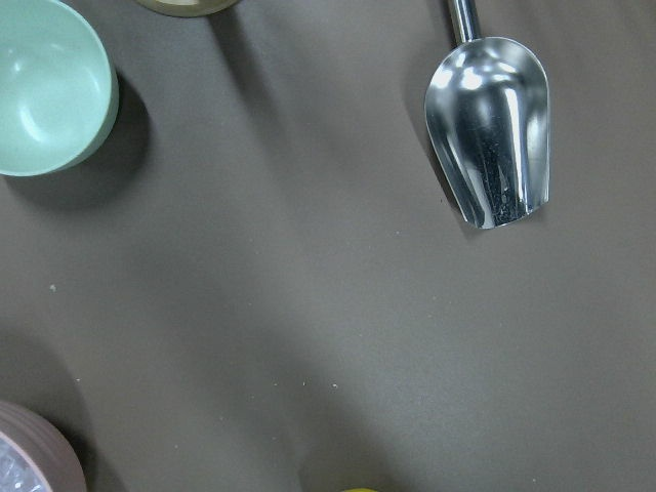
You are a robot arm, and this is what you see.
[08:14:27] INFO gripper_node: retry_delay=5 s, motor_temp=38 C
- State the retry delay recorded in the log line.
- The retry delay is 5 s.
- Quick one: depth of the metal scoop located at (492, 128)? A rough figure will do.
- 369 mm
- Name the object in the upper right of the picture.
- A shiny metal scoop
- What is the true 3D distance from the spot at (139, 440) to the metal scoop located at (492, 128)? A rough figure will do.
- 391 mm
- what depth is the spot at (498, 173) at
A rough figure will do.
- 376 mm
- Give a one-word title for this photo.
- Tabletop
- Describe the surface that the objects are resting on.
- The objects are on a plain, dull grey-brown surface with a few tiny pale specks.
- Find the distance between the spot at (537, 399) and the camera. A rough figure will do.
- 406 mm
